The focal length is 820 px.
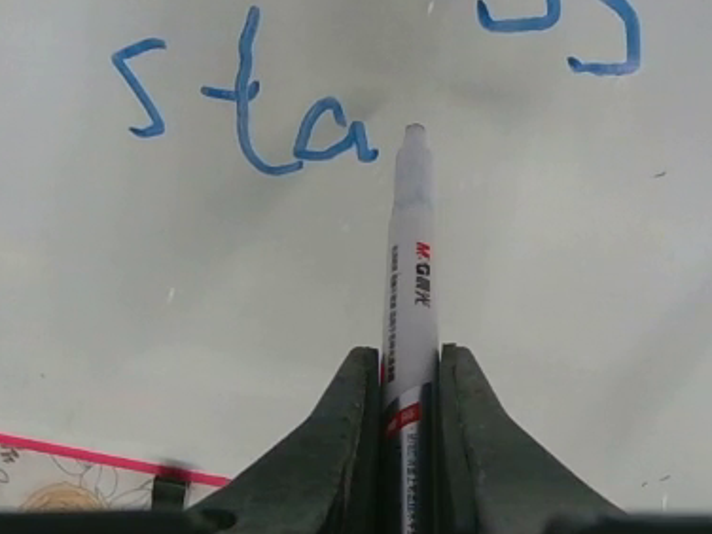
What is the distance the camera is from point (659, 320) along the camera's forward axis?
0.243m

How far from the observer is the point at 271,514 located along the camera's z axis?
7.7 cm

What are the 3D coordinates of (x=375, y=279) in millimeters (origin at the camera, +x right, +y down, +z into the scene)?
(6, 4, 248)

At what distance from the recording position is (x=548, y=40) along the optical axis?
0.616 ft

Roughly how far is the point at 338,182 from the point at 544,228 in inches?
2.30

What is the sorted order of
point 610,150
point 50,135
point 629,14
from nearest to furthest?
point 629,14 → point 610,150 → point 50,135

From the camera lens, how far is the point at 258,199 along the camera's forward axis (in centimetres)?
23.3

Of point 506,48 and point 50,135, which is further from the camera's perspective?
point 50,135

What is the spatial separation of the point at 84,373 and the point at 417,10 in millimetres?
186

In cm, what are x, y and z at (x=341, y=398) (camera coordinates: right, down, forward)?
(-0.2, 1.9, 11.8)

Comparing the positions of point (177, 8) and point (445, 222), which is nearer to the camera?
point (177, 8)

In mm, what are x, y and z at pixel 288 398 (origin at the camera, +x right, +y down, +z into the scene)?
(-23, 47, 295)

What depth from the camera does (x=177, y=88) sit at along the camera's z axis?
0.212 m

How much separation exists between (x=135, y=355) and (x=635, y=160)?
0.179 m

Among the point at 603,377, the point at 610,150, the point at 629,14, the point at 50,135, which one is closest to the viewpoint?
the point at 629,14

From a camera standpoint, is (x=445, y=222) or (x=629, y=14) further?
(x=445, y=222)

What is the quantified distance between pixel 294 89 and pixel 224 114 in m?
0.021

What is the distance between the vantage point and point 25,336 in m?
0.289

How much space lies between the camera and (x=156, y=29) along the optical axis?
201mm

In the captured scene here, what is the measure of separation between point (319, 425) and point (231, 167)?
13.2 centimetres

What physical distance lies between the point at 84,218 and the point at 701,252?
0.179 metres

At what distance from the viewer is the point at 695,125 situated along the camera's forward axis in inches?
7.75

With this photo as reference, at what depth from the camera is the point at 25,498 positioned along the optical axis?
14.22 inches
